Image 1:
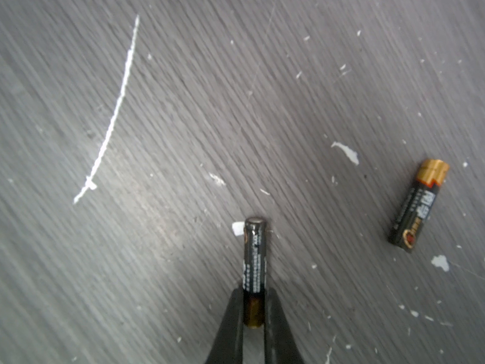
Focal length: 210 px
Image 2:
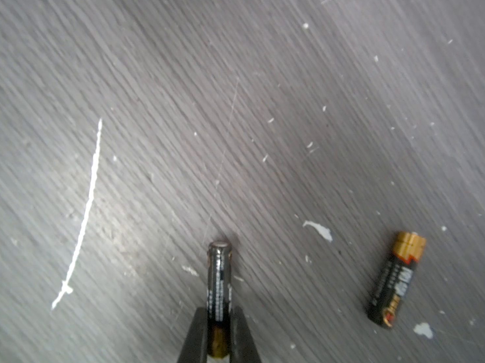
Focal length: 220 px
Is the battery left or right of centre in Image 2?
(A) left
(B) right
(B) right
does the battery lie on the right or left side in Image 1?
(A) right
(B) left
(A) right
